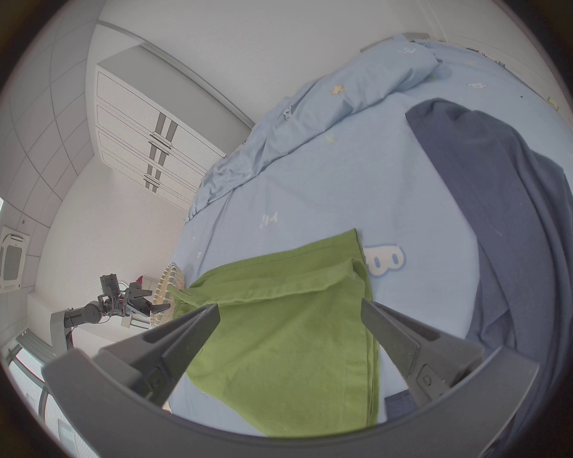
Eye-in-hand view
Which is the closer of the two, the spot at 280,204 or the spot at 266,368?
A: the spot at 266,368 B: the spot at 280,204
A

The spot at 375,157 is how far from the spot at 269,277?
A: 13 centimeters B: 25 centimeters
B

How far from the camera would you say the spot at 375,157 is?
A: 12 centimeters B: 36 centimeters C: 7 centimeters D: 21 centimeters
D

